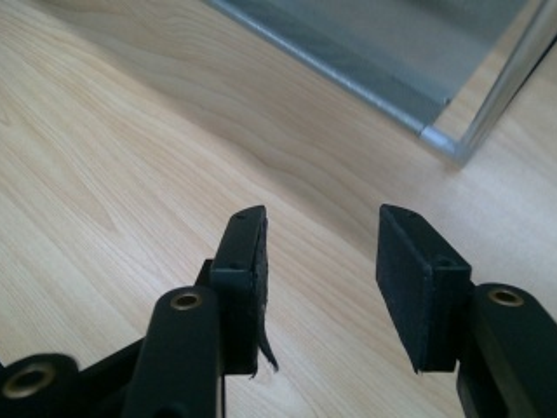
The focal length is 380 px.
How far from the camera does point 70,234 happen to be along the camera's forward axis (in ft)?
0.945

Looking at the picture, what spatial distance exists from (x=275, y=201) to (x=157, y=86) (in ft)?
0.458

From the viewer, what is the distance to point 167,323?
64 millimetres

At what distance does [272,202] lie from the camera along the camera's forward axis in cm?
26.5

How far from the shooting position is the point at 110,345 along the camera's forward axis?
261 mm

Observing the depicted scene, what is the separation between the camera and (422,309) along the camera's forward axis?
0.074 meters

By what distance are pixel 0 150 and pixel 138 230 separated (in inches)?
5.88

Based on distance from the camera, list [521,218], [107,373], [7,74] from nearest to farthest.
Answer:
[107,373] → [521,218] → [7,74]

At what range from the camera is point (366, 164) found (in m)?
0.260

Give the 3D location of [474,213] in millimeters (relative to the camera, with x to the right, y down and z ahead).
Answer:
(126, 3, 238)

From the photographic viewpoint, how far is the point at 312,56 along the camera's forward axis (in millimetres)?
280

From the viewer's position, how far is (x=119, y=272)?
0.896ft

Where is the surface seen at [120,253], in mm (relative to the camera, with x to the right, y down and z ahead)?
(-113, 32, 277)

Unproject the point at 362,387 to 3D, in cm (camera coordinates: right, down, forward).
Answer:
(5.1, 10.8, 22.6)

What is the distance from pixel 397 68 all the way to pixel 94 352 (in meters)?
0.292

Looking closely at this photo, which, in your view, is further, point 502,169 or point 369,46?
point 369,46

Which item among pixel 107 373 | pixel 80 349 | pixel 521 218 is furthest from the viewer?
pixel 80 349

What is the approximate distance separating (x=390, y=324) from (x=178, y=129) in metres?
0.207

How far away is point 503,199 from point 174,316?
0.780 ft

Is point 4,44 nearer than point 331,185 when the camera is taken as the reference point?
No

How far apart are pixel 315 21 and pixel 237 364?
28.0 cm

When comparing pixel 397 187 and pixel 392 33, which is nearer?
pixel 397 187

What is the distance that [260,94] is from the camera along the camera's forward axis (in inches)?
11.33
